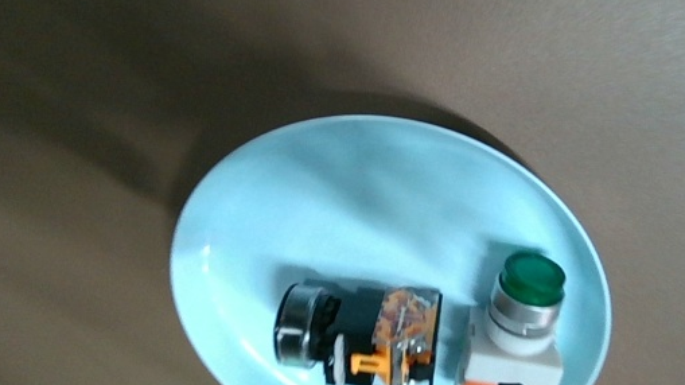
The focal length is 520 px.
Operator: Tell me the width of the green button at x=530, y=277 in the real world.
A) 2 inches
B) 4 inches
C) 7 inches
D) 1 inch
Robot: D
